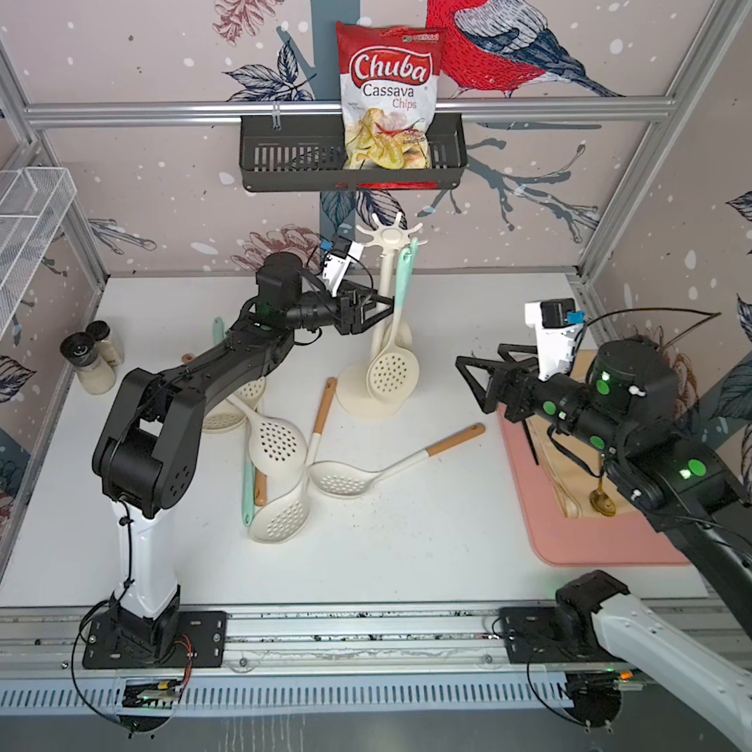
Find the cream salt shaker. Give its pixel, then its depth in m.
(98, 328), 1.002 m
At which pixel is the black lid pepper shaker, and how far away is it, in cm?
(78, 348), 95.4 cm
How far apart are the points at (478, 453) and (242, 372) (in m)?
0.515
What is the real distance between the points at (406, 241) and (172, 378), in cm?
37.0
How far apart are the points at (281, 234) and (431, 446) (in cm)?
59.0
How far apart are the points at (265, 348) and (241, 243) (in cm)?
57.7
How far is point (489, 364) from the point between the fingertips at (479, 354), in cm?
8.4
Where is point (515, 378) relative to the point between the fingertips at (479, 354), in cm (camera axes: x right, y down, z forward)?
1.0, 1.9, -10.1
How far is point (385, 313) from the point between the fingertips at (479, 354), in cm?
16.9
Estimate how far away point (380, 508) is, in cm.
87.4
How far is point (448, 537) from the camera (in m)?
0.845
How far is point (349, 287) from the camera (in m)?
0.811
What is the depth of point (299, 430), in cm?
96.2
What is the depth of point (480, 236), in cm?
123.0
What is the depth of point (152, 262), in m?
1.246
